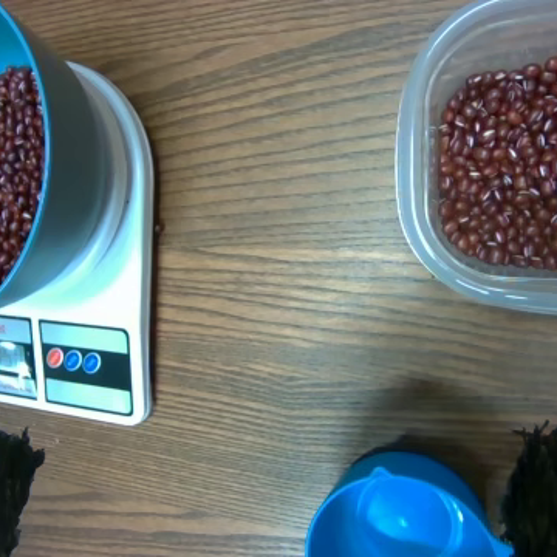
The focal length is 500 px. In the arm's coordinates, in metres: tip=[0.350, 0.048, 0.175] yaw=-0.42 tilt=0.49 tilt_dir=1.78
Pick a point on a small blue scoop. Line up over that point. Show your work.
Small blue scoop: at (401, 509)
Going straight down, the gripper lands at: (380, 329)
Offset right in the picture ≈ 0.014 m
Offset up in the picture ≈ -0.095 m
Picture right, in the arm's axes = (cos(yaw), sin(yaw)) = (cos(-0.42), sin(-0.42)) = (0.913, -0.408)
Picture up, in the arm's axes = (-sin(yaw), cos(yaw)) = (0.408, 0.913)
Move = offset right · picture right + offset up · picture up = 0.014 · (0.913, -0.408) + (-0.095) · (0.408, 0.913) = (-0.026, -0.092) m
Goal = tip + move = (0.350, 0.048) + (-0.026, -0.092) = (0.324, -0.044) m
Length of the move = √((-0.026)² + (-0.092)²) = 0.096 m
Lined up already (within 0.02 m)? 0.096 ≥ 0.02, so no
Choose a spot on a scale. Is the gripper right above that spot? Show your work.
Scale: at (51, 355)
Going straight down, the gripper lands at: (380, 329)
Offset right in the picture ≈ -0.204 m
Offset up in the picture ≈ -0.026 m
Picture right, in the arm's axes = (cos(yaw), sin(yaw)) = (cos(-0.42), sin(-0.42)) = (0.913, -0.408)
Picture up, in the arm's axes = (-sin(yaw), cos(yaw)) = (0.408, 0.913)
Move = offset right · picture right + offset up · picture up = -0.204 · (0.913, -0.408) + (-0.026) · (0.408, 0.913) = (-0.197, 0.059) m
Goal = tip + move = (0.350, 0.048) + (-0.197, 0.059) = (0.153, 0.107) m
Length of the move = √((-0.197)² + 0.059²) = 0.206 m
Lined up (within 0.02 m)? 0.206 ≥ 0.02, so no
